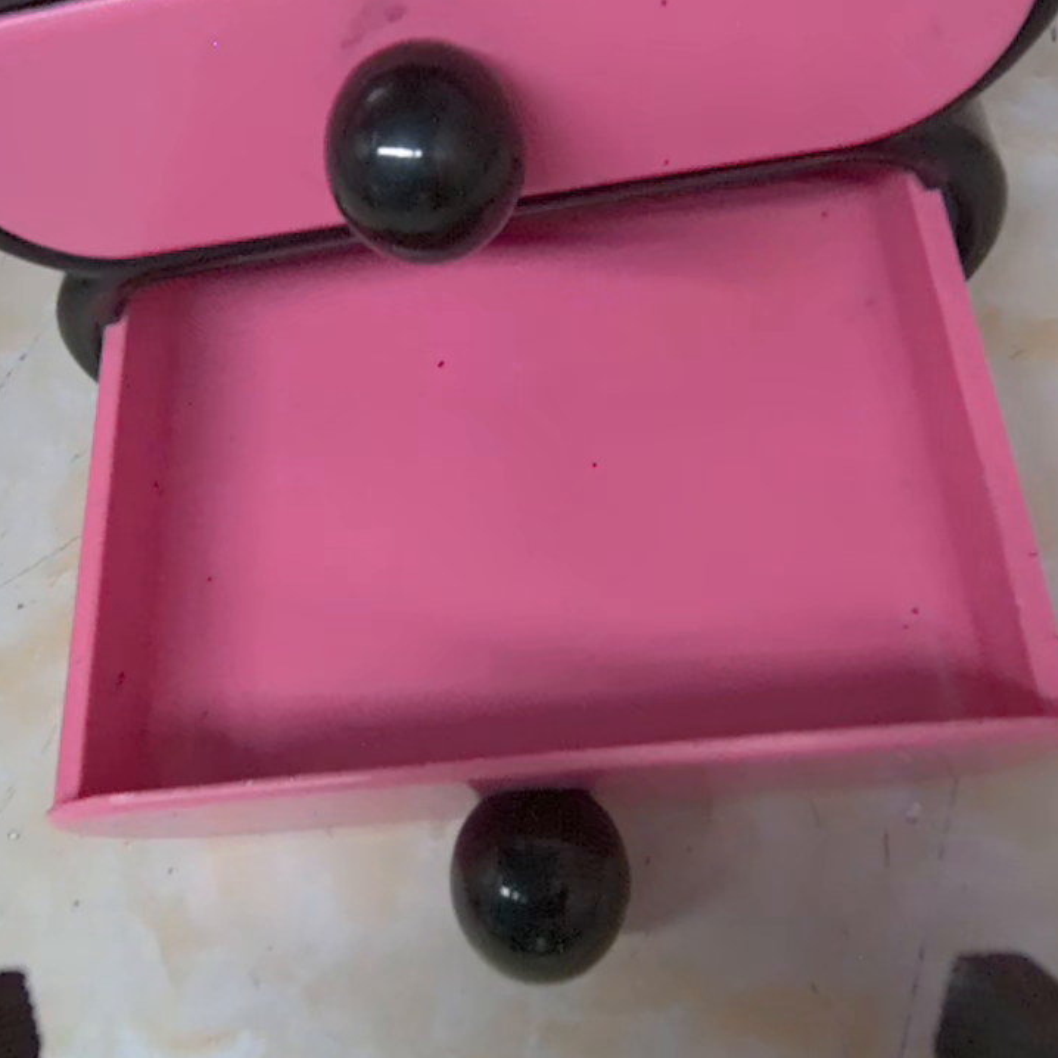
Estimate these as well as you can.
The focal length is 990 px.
Would cropping away the left half of the photo leave the part of the pink drawer at x=746, y=9 in it? Format: JSON
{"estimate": "yes"}
Suppose the pink drawer at x=746, y=9 and a cup placed at the exact middle of the image trade positions. Which way does the pink drawer at x=746, y=9 travel, left or right? Format: JSON
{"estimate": "left"}
